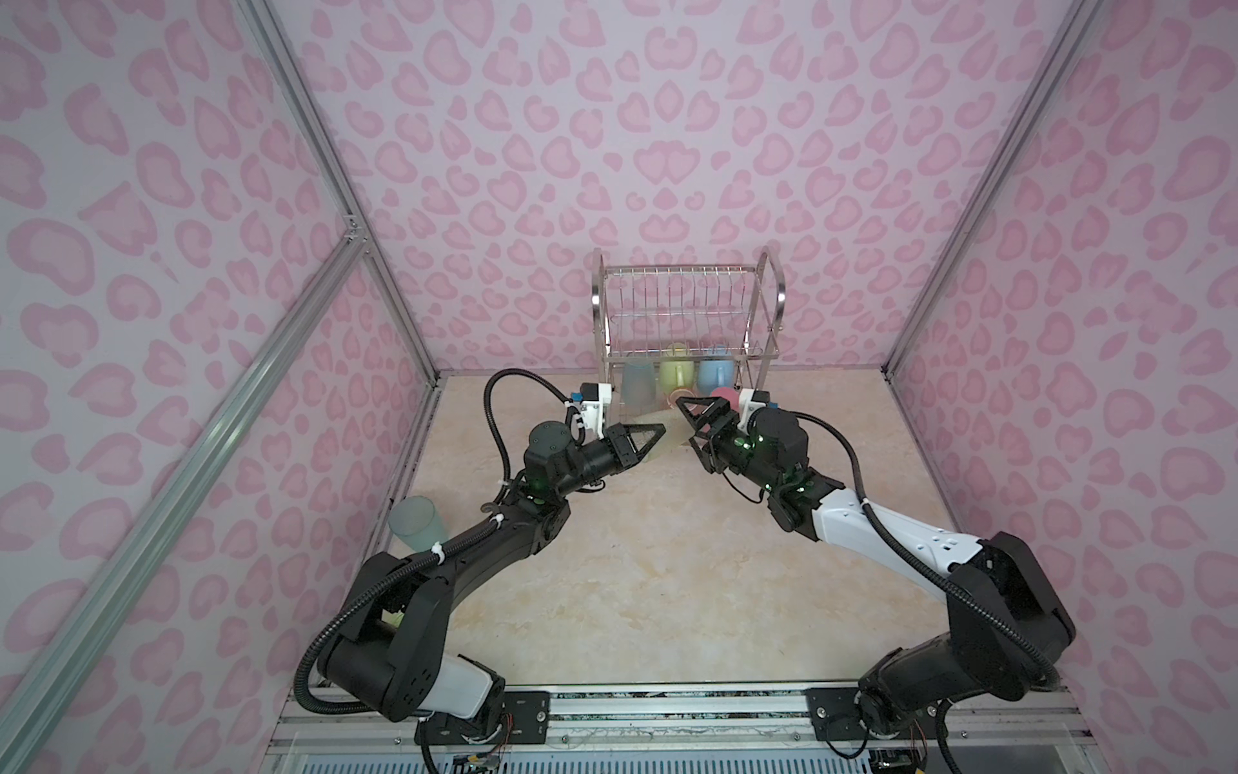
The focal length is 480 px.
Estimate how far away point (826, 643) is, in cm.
82.7
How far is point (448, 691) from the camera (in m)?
0.556
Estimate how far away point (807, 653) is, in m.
0.813
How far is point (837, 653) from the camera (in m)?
0.816
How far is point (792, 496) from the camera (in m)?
0.644
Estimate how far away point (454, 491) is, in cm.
101.2
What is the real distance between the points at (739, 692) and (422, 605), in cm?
56.8
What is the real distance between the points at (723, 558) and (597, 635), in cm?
26.9
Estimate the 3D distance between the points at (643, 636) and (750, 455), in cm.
37.8
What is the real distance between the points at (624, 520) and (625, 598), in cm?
15.6
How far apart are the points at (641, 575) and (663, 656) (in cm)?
14.3
